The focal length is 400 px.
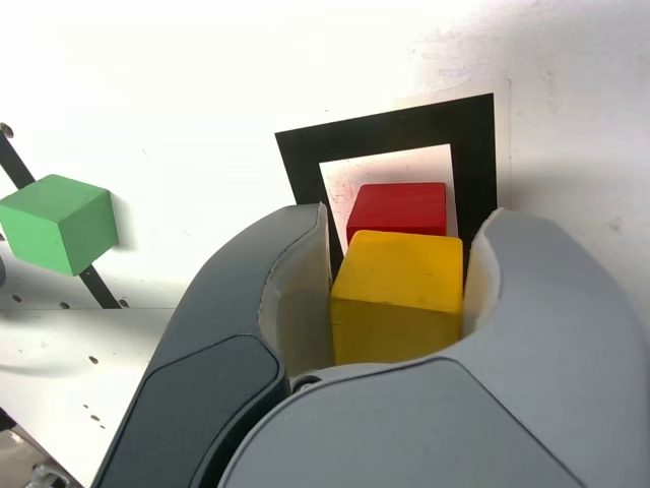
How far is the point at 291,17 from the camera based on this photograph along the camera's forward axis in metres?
0.16

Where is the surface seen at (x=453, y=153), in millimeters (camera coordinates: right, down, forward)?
(58, -40, 175)

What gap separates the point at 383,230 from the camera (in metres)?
0.16

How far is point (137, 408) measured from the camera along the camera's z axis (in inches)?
2.60

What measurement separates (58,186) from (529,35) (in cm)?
25.2

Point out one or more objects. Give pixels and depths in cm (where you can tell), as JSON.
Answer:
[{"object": "small yellow cube", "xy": [398, 295]}, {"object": "red cube", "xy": [398, 206], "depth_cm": 16.9}]

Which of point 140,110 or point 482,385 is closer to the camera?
point 482,385

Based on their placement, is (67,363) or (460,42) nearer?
(460,42)

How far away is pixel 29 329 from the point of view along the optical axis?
1.176ft

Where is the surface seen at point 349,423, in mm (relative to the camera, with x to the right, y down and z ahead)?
(4, 25, 56)

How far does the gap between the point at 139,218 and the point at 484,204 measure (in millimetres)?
198

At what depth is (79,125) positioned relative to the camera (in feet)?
0.71

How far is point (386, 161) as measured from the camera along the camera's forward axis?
0.18 meters

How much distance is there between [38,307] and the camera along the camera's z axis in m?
0.33

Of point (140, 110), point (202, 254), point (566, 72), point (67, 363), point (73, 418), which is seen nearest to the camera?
point (566, 72)

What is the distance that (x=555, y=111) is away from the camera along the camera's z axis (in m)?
0.15

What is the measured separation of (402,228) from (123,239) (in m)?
0.19

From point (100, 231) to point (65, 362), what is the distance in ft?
0.70
